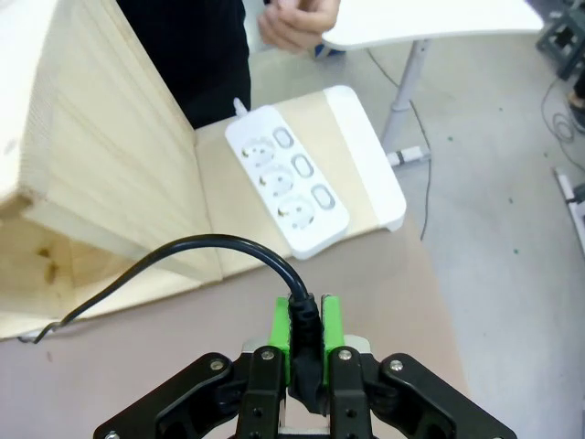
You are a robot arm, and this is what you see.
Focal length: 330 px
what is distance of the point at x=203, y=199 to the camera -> 382 millimeters
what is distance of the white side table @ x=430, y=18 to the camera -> 550 millimeters
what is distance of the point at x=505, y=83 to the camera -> 1575 millimeters
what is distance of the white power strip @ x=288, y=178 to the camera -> 350 millimeters
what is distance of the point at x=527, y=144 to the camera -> 1454 millimeters
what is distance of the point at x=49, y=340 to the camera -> 406 millimeters
